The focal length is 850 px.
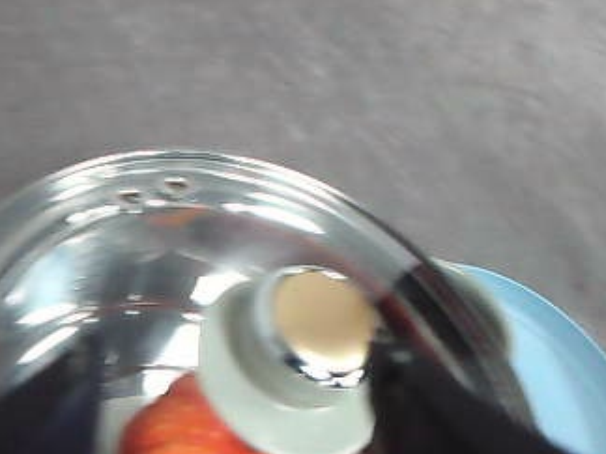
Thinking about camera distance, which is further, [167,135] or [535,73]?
[535,73]

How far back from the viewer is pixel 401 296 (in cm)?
38.5

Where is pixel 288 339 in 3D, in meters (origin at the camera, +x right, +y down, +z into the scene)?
(-0.004, 0.034, 0.260)

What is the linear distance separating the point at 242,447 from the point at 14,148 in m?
0.29

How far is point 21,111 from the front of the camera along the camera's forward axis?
1.762 feet

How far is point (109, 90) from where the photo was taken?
1.909ft

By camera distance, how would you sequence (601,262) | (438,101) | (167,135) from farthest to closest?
(438,101) → (601,262) → (167,135)

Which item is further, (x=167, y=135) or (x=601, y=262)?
(x=601, y=262)

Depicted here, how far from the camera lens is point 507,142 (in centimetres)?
73.6

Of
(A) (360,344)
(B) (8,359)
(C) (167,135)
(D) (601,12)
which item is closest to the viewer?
(A) (360,344)

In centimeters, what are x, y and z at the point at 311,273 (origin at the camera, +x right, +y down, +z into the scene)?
(0.3, 1.5, 28.2)

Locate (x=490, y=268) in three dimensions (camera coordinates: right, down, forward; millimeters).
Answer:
(135, 29, 626)

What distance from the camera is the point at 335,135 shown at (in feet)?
2.14

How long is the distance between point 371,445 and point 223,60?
34.8 centimetres

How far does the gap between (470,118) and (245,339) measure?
1.686 ft

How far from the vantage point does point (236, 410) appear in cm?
26.4

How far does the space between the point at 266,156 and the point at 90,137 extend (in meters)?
0.13

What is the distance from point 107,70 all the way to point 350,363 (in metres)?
0.40

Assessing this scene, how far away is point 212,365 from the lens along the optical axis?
0.889ft

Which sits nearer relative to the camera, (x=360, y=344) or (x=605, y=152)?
(x=360, y=344)

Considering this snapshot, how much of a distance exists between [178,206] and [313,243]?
0.07m

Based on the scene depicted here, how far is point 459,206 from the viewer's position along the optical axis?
25.85 inches

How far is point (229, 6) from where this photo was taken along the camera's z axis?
27.73 inches
